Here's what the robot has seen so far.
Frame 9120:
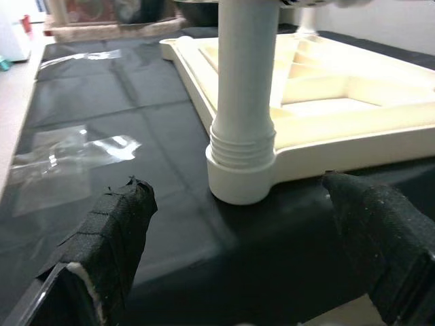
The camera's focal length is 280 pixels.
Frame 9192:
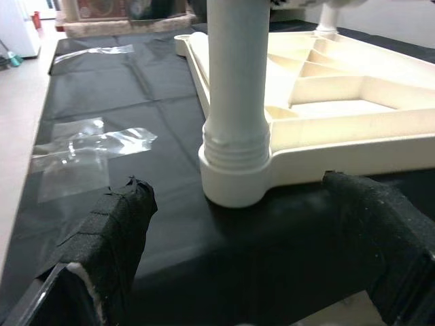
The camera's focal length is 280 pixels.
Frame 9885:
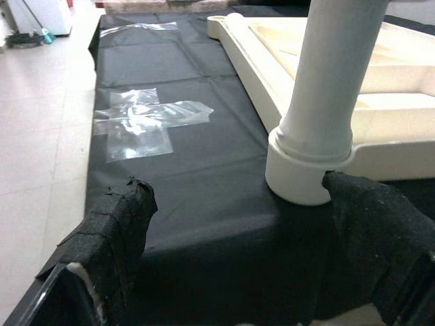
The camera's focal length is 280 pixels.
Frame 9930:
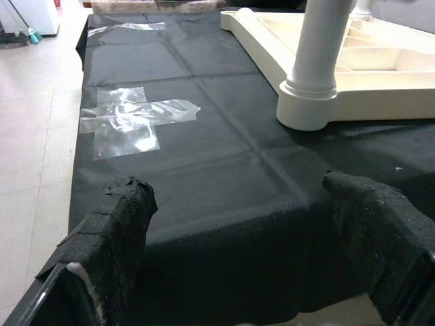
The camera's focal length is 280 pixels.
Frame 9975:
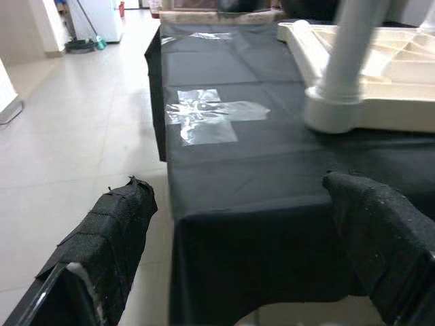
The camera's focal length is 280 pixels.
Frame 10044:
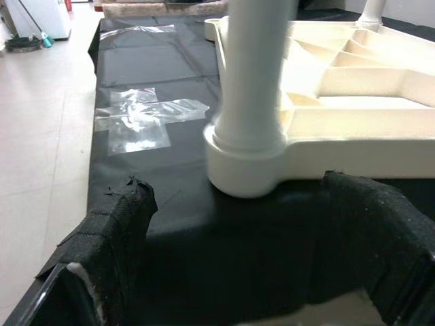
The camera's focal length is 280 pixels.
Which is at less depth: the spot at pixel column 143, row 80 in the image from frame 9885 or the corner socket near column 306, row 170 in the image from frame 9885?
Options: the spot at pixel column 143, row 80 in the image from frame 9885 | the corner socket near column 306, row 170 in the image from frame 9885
the corner socket near column 306, row 170 in the image from frame 9885
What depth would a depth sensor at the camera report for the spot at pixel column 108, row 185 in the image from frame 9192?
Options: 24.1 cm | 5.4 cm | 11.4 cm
24.1 cm
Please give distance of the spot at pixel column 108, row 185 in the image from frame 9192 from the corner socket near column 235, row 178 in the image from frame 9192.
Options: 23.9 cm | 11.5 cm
11.5 cm
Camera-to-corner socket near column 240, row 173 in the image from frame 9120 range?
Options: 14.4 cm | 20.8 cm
20.8 cm
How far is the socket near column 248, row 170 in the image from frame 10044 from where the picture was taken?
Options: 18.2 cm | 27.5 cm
18.2 cm
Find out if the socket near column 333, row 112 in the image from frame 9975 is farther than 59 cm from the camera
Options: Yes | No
No
